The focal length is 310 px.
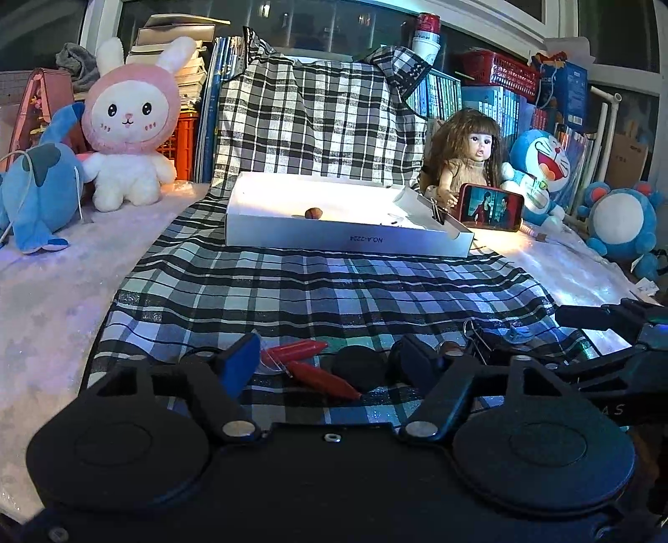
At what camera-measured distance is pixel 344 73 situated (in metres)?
0.52

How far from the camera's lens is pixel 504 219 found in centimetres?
53.9

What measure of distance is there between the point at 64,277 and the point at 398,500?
0.32m

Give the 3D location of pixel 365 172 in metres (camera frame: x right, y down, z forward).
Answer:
(0.061, -0.165, 0.553)

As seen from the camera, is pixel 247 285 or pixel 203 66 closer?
pixel 247 285

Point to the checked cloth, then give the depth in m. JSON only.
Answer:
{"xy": [325, 292], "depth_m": 0.261}

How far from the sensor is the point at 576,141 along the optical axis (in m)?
0.62

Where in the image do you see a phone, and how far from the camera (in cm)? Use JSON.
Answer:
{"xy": [490, 208], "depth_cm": 52.4}

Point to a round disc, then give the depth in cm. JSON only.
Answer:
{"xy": [360, 367], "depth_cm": 18.2}

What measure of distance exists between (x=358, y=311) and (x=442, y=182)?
0.43 metres

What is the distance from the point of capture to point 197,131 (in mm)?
510

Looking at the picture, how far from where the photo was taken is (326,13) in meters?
0.68

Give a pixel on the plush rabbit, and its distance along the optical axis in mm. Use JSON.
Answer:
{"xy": [129, 125], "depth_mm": 346}

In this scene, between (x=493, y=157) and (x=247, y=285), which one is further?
(x=493, y=157)

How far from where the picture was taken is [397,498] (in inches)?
1.60

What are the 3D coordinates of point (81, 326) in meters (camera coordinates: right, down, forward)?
(-0.184, 0.047, 0.171)

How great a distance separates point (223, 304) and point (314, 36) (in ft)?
2.70

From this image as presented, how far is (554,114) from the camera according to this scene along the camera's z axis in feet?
2.09

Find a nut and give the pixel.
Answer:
(313, 213)

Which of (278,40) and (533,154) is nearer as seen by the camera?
(533,154)

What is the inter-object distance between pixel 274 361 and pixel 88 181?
1.427 ft

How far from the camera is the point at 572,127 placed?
62.6 cm

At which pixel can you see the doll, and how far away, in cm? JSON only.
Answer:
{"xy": [467, 166], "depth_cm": 56.3}
